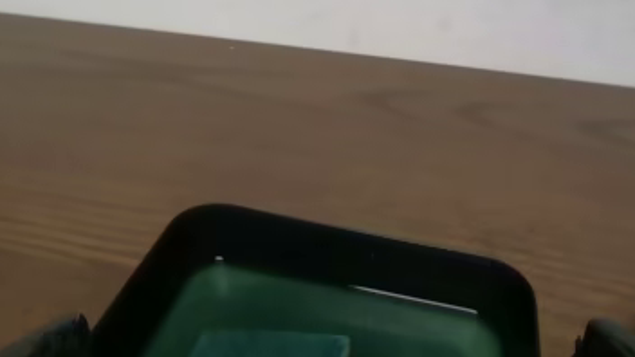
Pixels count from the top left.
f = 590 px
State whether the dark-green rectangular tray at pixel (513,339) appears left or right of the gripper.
right

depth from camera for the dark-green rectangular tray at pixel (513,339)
29.1 centimetres

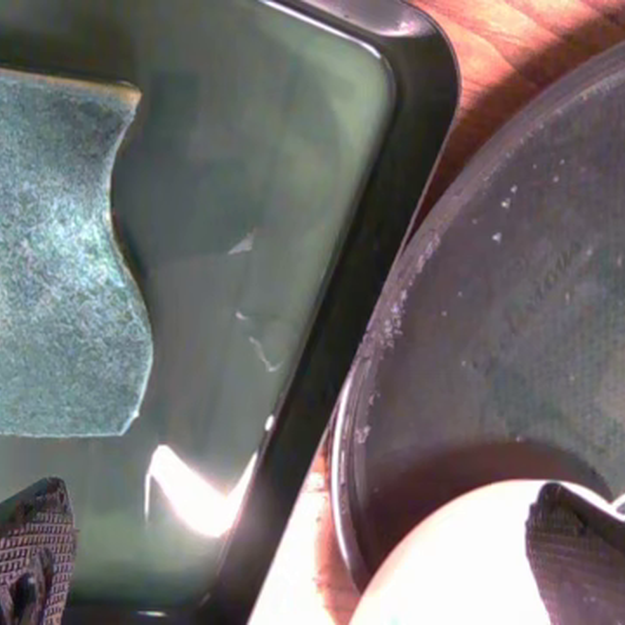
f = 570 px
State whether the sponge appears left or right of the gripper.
left

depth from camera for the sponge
17.0 centimetres

